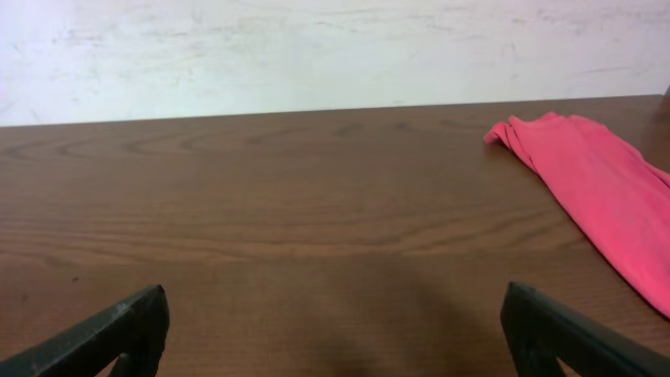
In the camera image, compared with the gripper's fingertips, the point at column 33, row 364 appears lower.
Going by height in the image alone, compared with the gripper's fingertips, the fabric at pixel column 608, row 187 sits higher.
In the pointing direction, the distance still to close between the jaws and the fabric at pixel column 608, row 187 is 247 millimeters.
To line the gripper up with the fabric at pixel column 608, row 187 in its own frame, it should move 285 millimeters right and 74 millimeters down.
